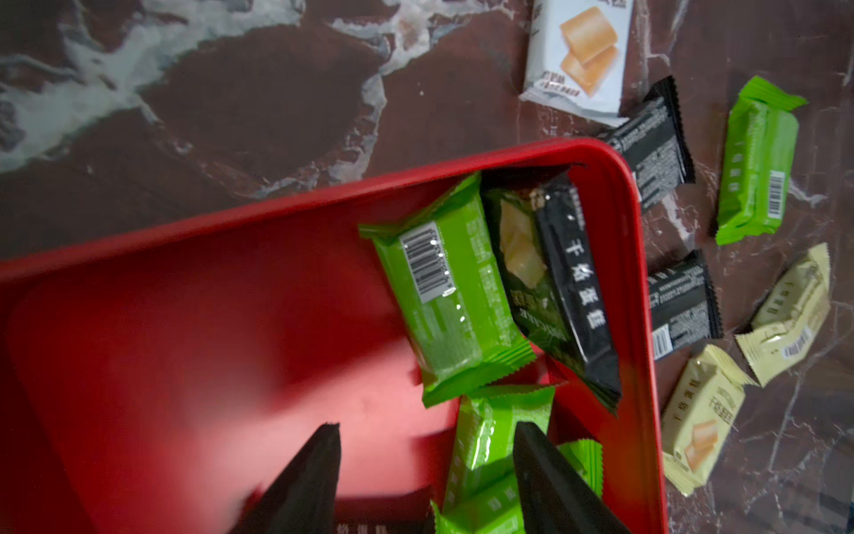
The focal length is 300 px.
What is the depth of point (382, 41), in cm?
11.5
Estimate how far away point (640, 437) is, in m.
0.11
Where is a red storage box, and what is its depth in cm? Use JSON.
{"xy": [200, 336], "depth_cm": 10.4}
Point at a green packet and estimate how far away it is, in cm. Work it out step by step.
Pixel: (434, 251)
Edge pixels: (422, 210), (487, 383)
Size in pixels = sqrt((487 - 422)^2 + (383 - 210)^2) = 185 px
Actual size ≈ 7.3 cm
Distance = focal length * actual size / size in pixels = 300 * 7.3 / 185 = 11.8 cm
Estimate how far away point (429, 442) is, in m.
0.14
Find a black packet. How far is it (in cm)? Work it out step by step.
Pixel: (683, 299)
Edge pixels: (667, 268), (690, 344)
Size in pixels = sqrt((690 - 667)^2 + (344 - 268)^2) = 79 px
Actual size ≈ 4.4 cm
Distance = focal length * actual size / size in pixels = 300 * 4.4 / 79 = 16.7 cm
